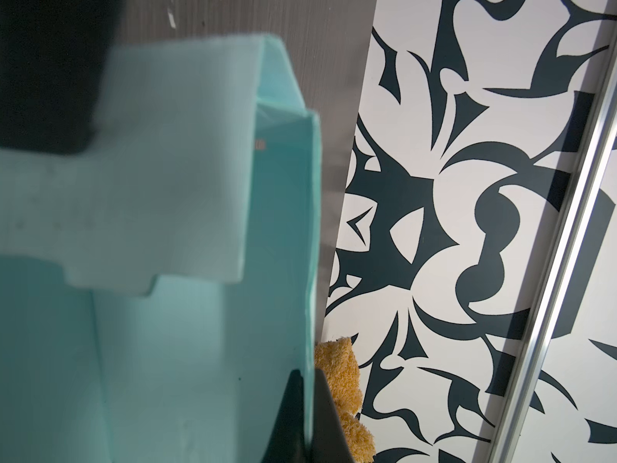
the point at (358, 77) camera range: 49.2 cm
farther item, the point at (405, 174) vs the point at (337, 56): the point at (405, 174)
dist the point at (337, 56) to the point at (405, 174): 28.2 cm
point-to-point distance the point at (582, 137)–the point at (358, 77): 40.4 cm
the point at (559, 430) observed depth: 52.9 cm
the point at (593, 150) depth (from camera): 43.0 cm
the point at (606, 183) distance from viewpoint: 45.4 cm
